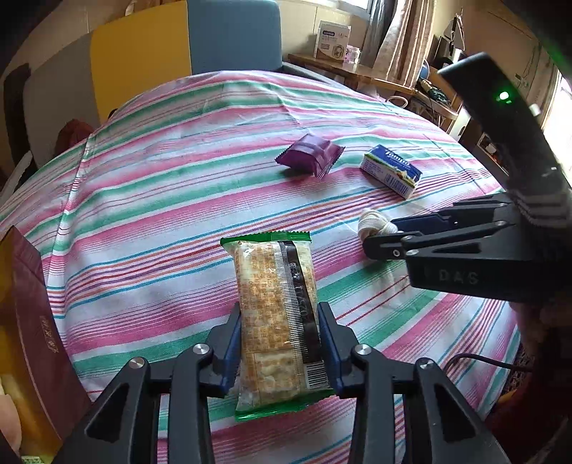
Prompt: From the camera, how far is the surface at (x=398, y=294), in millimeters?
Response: Looks like 158 mm.

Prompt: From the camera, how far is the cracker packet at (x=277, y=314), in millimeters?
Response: Looks like 104 mm.

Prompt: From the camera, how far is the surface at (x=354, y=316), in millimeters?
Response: Looks like 145 mm.

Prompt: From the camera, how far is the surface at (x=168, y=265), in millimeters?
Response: Looks like 151 mm.

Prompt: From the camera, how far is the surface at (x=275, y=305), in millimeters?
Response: Looks like 106 mm.

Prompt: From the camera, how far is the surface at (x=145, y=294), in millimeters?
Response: Looks like 134 mm.

